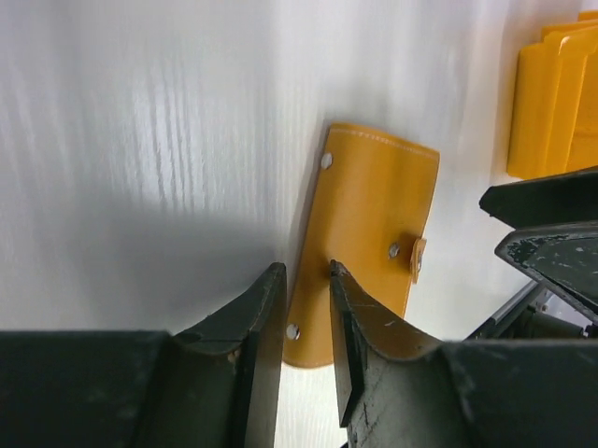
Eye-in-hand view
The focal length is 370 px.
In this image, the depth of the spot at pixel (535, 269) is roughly 149 millimeters.
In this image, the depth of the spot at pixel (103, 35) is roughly 89 millimeters.
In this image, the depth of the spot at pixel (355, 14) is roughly 145 millimeters.
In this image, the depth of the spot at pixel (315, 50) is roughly 136 millimeters.
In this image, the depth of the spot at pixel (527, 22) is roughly 261 millimeters.
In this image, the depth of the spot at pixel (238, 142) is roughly 123 millimeters.
